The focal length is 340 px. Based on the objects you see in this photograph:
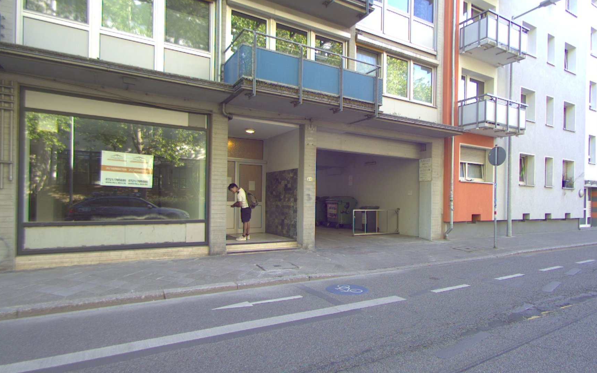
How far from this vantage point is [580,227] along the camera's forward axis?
17.2 metres

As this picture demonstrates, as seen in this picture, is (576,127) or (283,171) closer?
(283,171)

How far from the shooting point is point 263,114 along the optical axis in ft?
29.3

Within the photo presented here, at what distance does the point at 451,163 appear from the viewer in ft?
40.7

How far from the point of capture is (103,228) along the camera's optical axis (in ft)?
23.5

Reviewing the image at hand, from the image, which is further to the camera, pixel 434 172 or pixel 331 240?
pixel 434 172

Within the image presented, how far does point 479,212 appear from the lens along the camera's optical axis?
13242 millimetres

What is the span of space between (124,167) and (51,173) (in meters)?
5.64

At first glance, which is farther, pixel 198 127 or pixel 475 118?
pixel 475 118

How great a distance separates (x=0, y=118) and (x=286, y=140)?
6.41m

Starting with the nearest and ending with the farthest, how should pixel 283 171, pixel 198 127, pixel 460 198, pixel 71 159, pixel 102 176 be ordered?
pixel 102 176, pixel 198 127, pixel 283 171, pixel 460 198, pixel 71 159

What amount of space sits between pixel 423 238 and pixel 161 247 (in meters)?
8.58

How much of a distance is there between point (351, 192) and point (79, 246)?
37.6ft

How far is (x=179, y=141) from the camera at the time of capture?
10293 mm

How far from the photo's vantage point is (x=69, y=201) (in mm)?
17797

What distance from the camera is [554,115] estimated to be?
1620cm

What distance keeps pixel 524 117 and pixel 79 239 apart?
1745cm

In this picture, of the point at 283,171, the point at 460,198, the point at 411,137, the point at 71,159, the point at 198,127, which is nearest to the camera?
the point at 198,127

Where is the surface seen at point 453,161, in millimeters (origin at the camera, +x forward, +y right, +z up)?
(12411, 5686, 870)

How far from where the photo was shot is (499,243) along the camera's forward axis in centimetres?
1121

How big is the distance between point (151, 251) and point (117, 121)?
2.84m

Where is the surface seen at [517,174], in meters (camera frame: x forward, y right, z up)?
(15.53, 10.06, 0.54)

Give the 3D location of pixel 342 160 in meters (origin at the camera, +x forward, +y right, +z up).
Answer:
(16.54, 2.14, 1.20)
